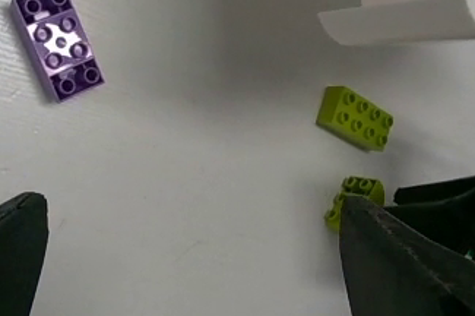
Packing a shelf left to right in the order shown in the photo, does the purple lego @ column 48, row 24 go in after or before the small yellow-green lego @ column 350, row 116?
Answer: before
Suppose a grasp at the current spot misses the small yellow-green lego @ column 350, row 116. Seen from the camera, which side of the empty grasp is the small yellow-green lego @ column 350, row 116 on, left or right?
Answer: right
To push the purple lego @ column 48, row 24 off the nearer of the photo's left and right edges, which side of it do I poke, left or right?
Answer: right
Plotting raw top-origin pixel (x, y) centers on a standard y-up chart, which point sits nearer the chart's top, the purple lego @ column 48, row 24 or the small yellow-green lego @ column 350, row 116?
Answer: the small yellow-green lego
